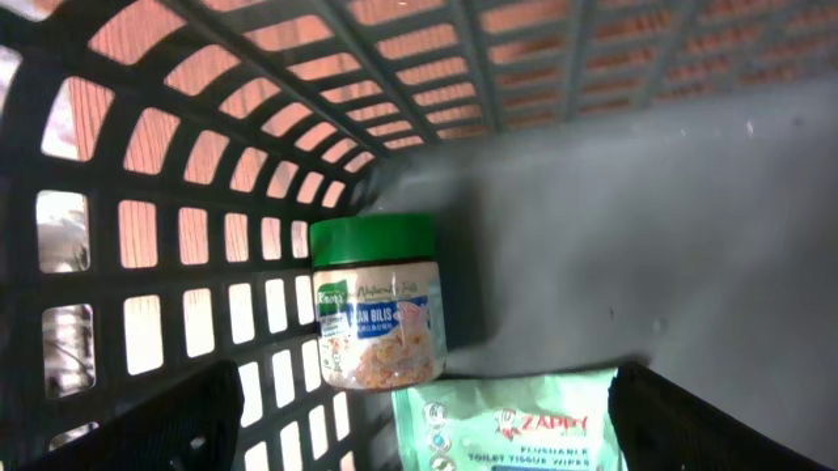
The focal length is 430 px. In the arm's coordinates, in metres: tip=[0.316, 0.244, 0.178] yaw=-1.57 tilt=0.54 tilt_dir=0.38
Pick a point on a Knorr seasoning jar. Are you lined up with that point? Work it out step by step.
Knorr seasoning jar: pixel (376, 272)
Where the gripper would land: (480, 305)
Error right in the image ≈ -0.043 m
Error up in the image ≈ 0.021 m
Image right, in the arm's axes = (cos(yaw), sin(yaw)) = (cos(-1.57), sin(-1.57)) = (0.001, -1.000)
Image up, in the arm's axes = (-sin(yaw), cos(yaw)) = (1.000, 0.001)
Move = error right × image right + error up × image up = -0.043 × (0.001, -1.000) + 0.021 × (1.000, 0.001) = (0.021, 0.043) m
Target = tip + move = (0.316, 0.244) + (0.021, 0.043) = (0.337, 0.287) m
Length of the move = √(0.021² + 0.043²) = 0.048 m
Lined up (within 0.02 m)? 0.048 ≥ 0.02, so no
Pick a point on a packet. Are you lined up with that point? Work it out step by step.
Packet: pixel (521, 424)
Where the gripper would land: (480, 305)
Error right in the image ≈ 0.024 m
Error up in the image ≈ -0.057 m
Image right, in the arm's axes = (cos(yaw), sin(yaw)) = (cos(-1.57), sin(-1.57)) = (0.001, -1.000)
Image up, in the arm's axes = (-sin(yaw), cos(yaw)) = (1.000, 0.001)
Move = error right × image right + error up × image up = 0.024 × (0.001, -1.000) + (-0.057) × (1.000, 0.001) = (-0.057, -0.024) m
Target = tip + move = (0.316, 0.244) + (-0.057, -0.024) = (0.259, 0.220) m
Length of the move = √((-0.057)² + (-0.024)²) = 0.062 m
Lined up (within 0.02 m)? 0.062 ≥ 0.02, so no
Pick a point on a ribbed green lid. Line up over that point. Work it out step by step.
Ribbed green lid: pixel (359, 240)
Where the gripper would land: (480, 305)
Error right in the image ≈ -0.052 m
Error up in the image ≈ 0.036 m
Image right, in the arm's axes = (cos(yaw), sin(yaw)) = (cos(-1.57), sin(-1.57)) = (0.001, -1.000)
Image up, in the arm's axes = (-sin(yaw), cos(yaw)) = (1.000, 0.001)
Move = error right × image right + error up × image up = -0.052 × (0.001, -1.000) + 0.036 × (1.000, 0.001) = (0.036, 0.052) m
Target = tip + move = (0.316, 0.244) + (0.036, 0.052) = (0.352, 0.296) m
Length of the move = √(0.036² + 0.052²) = 0.063 m
Lined up to begin with (within 0.02 m)? 0.063 ≥ 0.02, so no
